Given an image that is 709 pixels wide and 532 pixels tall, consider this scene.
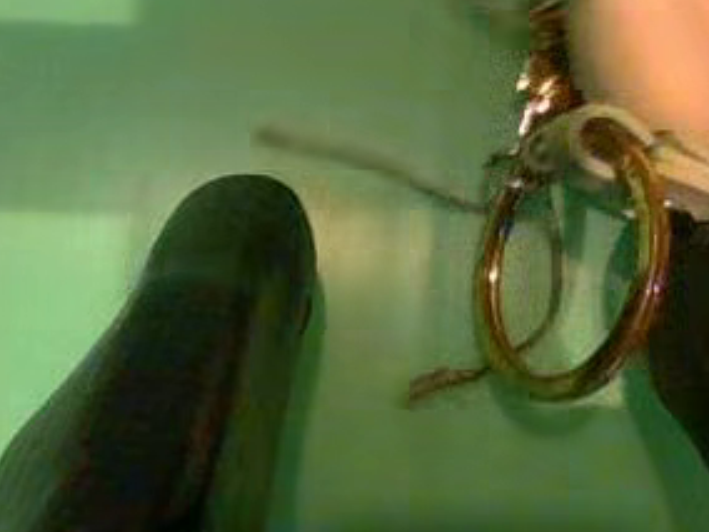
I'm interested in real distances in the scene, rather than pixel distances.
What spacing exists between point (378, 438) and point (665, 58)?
0.164ft

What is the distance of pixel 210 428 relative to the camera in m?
0.07

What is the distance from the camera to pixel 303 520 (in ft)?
0.36

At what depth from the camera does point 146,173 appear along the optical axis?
0.12 m

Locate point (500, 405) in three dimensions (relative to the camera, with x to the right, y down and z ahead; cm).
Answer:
(1.6, 1.5, 11.1)

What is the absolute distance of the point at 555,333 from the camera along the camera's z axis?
111mm

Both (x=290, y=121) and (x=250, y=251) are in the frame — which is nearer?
(x=250, y=251)

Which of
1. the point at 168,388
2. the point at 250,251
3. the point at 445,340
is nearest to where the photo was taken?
the point at 168,388

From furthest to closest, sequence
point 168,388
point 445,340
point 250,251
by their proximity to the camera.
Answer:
1. point 445,340
2. point 250,251
3. point 168,388

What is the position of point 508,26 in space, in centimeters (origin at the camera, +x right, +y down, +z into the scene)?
(1.8, -2.8, 11.7)

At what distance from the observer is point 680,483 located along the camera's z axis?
10.7cm

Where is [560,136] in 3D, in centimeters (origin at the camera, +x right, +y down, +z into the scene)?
(2.1, -1.3, 10.2)

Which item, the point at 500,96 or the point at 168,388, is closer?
the point at 168,388

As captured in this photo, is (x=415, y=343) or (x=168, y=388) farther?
(x=415, y=343)

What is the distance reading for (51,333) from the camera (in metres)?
0.12

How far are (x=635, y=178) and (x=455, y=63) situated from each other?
0.03m

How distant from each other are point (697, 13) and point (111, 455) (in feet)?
0.23

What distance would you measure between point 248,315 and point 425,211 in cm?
4.1

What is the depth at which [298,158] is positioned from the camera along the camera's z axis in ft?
0.39

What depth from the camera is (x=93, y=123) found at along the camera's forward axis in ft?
0.39

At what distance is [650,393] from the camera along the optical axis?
110mm

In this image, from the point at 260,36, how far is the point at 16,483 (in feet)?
0.23
